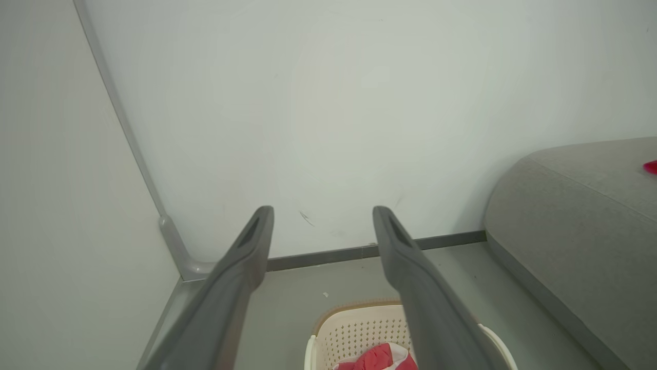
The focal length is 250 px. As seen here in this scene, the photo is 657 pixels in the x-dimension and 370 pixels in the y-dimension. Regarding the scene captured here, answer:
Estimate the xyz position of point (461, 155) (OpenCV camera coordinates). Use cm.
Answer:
(33.8, -5.6, 63.1)

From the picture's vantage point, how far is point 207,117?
1.700 ft

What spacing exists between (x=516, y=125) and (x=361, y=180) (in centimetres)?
40.4

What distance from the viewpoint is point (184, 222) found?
618 mm

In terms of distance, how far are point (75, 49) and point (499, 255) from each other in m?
1.00

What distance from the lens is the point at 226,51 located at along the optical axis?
0.47m

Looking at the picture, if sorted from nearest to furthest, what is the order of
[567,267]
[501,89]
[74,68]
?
[74,68] → [567,267] → [501,89]

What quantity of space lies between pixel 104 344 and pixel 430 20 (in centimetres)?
80.4

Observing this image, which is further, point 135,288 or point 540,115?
point 540,115

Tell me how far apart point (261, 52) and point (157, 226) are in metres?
0.44

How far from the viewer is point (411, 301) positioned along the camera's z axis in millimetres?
72

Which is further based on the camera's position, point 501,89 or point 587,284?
point 501,89

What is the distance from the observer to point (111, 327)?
15.43 inches

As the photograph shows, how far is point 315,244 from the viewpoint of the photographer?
0.72 m

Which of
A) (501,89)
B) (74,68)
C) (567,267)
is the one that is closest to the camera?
(74,68)

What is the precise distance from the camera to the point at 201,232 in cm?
64.0

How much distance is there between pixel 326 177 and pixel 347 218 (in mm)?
143

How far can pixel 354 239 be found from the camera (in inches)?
28.56

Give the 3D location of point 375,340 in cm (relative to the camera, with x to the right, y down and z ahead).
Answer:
(9.2, 31.5, 47.9)

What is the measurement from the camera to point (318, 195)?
63.9 cm

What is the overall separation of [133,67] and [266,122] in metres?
0.26

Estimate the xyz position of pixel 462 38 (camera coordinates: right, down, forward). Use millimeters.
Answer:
(273, -285, 499)

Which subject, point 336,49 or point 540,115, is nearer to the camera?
point 336,49
